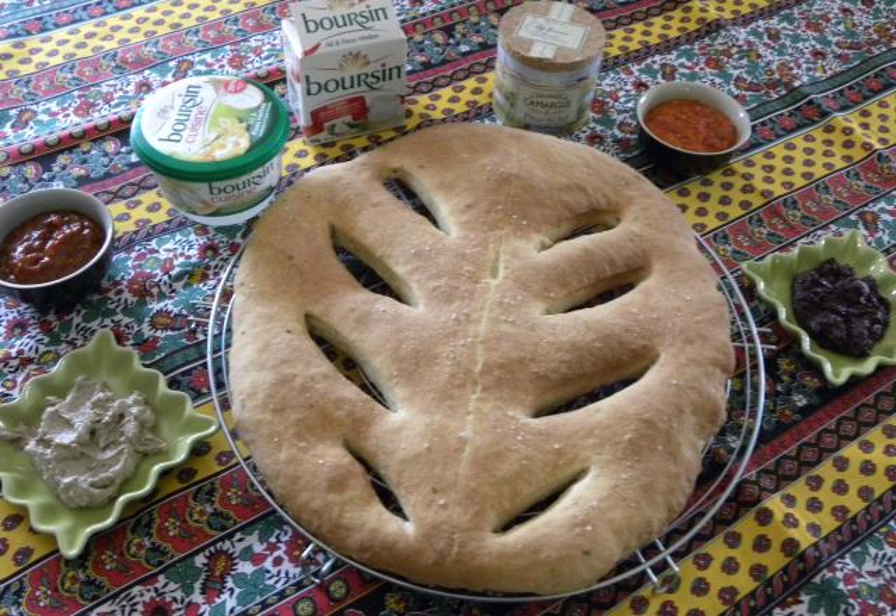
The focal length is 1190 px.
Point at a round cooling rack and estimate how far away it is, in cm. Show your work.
Position in the image: (636, 564)
Endpoints: (224, 430), (749, 455)
Size in pixels = sqrt((749 - 224)**2 + (455 - 430)**2) = 526 px
Actual size ~ 33.4 cm
Distance from the camera = focal length * actual size / size in pixels = 1190 * 33.4 / 526 = 75.6 cm
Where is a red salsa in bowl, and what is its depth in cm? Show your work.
Position in the image: (692, 126)
Endpoints: (647, 116), (737, 136)
Size in pixels = sqrt((737 - 647)**2 + (136 - 116)**2) = 92 px
Actual size ~ 7.0 cm
Distance from the camera = focal length * actual size / size in pixels = 1190 * 7.0 / 92 = 90.5 cm
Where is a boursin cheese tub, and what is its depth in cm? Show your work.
Position in the image: (213, 146)
Endpoints: (149, 97), (273, 192)
Size in pixels = sqrt((273 - 149)**2 + (192 - 97)**2) = 156 px
Actual size ~ 10.3 cm
Distance from the camera = focal length * actual size / size in pixels = 1190 * 10.3 / 156 = 78.6 cm
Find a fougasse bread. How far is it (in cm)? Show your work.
Position in the image: (482, 360)
Endpoints: (234, 314), (721, 402)
Size in pixels = sqrt((721 - 234)**2 + (402 - 314)**2) = 495 px
Actual size ~ 30.1 cm
Distance from the camera = focal length * actual size / size in pixels = 1190 * 30.1 / 495 = 72.4 cm
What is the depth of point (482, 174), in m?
0.801
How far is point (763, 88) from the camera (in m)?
0.976
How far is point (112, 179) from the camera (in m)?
0.865
